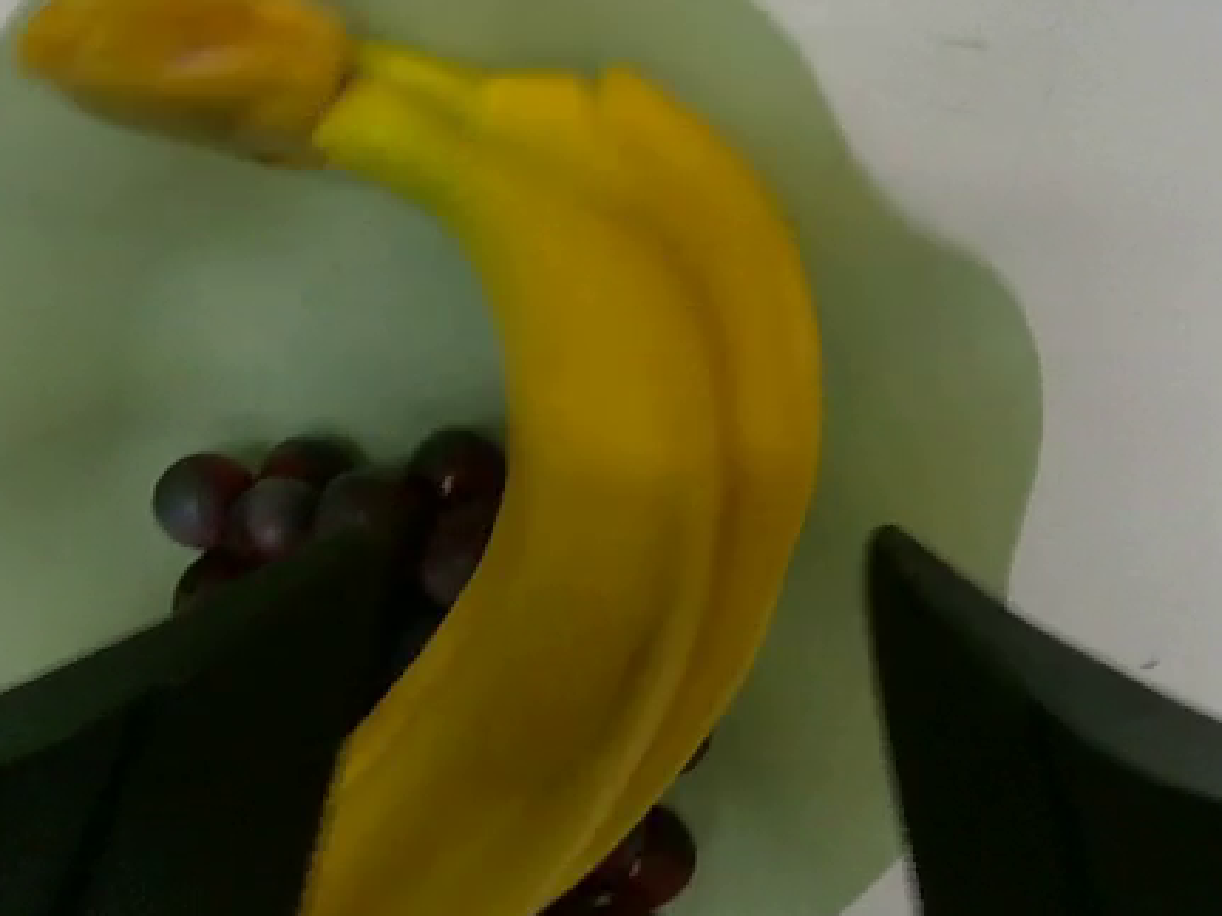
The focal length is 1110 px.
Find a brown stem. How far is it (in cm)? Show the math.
Location: (185, 55)
Opposite edges: (37, 11), (338, 92)
Apparent size = √((338 - 37)² + (92 - 11)²) = 312 px
Physical size ≈ 5.0 cm
Depth = focal length · physical size / apparent size = 1110 · 5.0 / 312 = 17.8 cm
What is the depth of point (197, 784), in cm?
9.5
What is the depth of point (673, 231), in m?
0.19
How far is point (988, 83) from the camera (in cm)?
23.6
